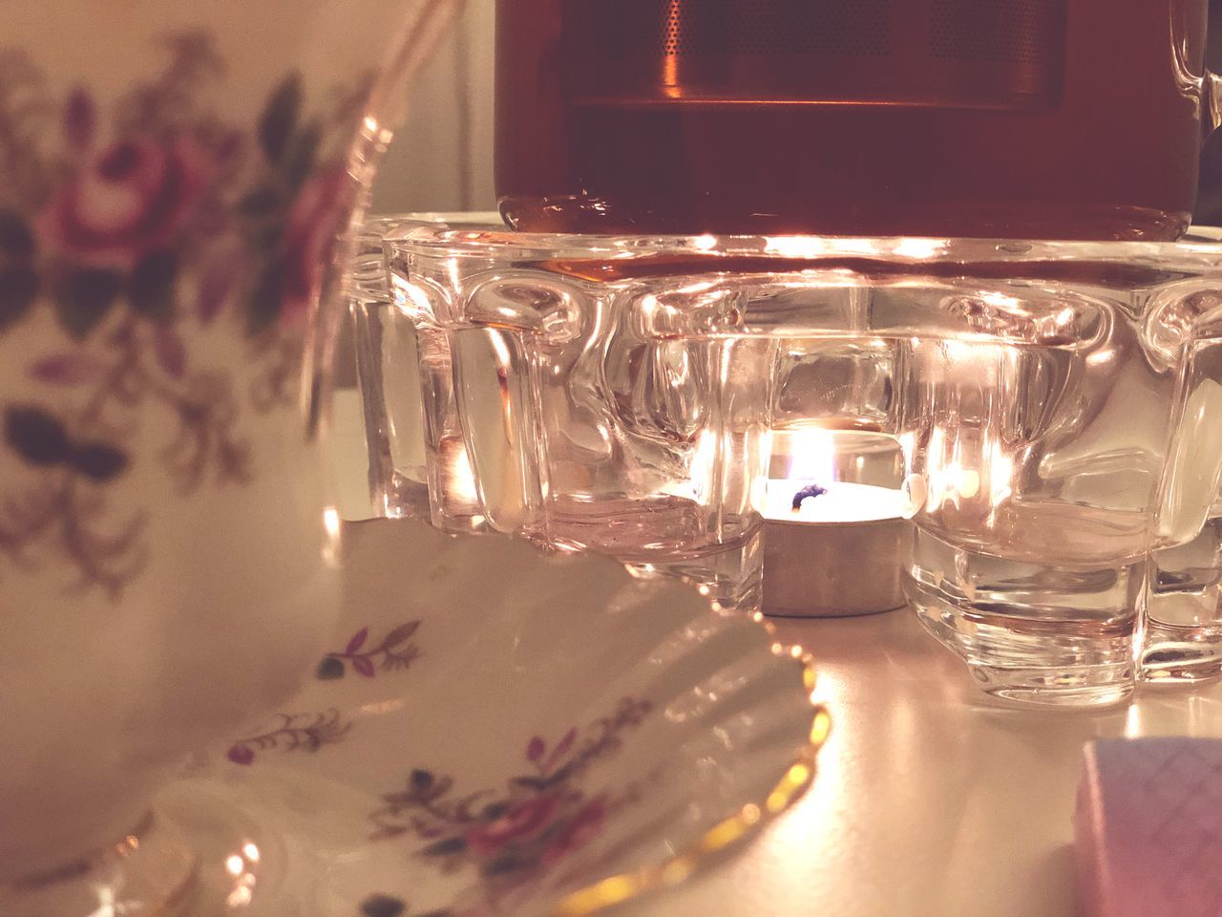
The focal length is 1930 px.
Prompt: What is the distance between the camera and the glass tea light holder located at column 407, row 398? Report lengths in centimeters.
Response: 44.4 cm

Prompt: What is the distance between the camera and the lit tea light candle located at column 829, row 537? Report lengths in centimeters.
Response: 41.6 cm

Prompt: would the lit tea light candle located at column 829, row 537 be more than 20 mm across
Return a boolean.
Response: true

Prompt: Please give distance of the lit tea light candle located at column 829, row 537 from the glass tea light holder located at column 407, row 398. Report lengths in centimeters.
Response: 10.2 cm

